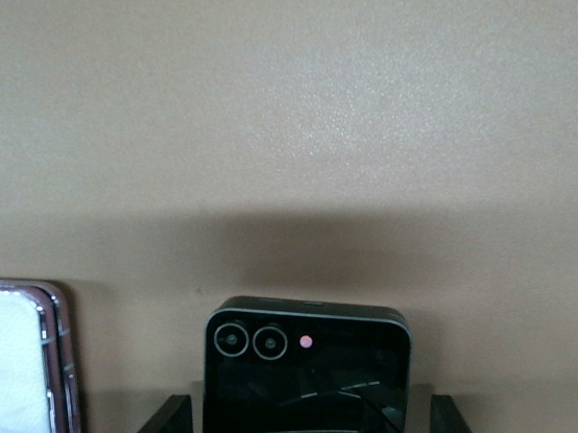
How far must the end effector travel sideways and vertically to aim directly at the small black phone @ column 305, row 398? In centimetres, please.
0.1 cm to the left, 1.4 cm up
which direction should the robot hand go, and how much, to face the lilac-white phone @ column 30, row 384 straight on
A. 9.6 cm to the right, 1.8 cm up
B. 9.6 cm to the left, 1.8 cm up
B
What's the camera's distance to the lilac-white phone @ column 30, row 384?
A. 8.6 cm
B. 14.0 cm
B
